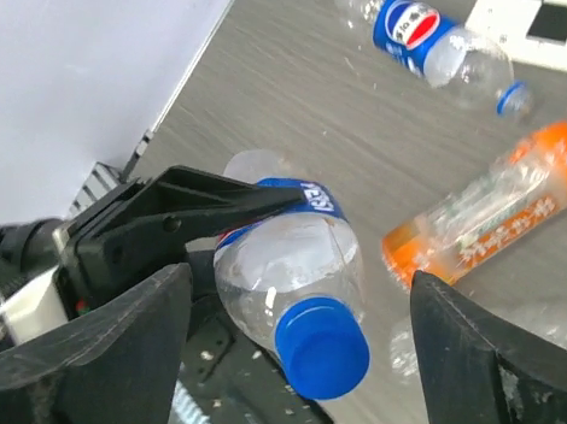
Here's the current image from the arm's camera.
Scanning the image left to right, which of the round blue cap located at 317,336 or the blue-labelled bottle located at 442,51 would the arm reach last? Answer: The blue-labelled bottle
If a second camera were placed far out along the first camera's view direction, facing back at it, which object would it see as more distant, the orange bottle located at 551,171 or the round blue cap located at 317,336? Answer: The round blue cap
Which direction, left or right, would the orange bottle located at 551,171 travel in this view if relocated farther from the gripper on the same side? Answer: Right
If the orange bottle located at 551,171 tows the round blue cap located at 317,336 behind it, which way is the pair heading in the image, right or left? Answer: Right
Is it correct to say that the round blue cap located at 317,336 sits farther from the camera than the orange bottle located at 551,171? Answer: No
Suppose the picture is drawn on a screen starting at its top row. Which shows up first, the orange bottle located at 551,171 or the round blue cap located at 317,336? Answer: The orange bottle
